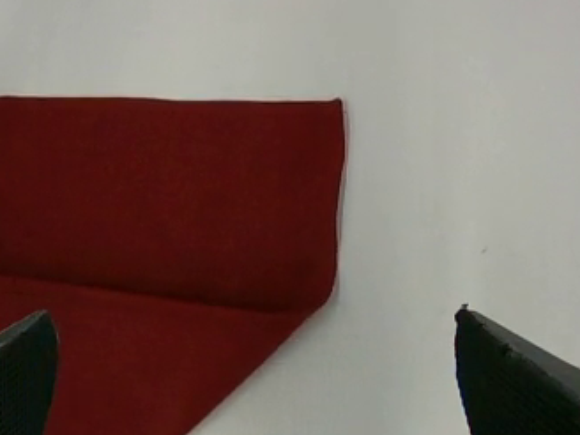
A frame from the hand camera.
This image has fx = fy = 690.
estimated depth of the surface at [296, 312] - 41 cm.
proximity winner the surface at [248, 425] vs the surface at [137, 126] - The surface at [248, 425].
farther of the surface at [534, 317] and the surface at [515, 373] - The surface at [534, 317].
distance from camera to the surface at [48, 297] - 43 cm.
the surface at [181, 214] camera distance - 44 cm.
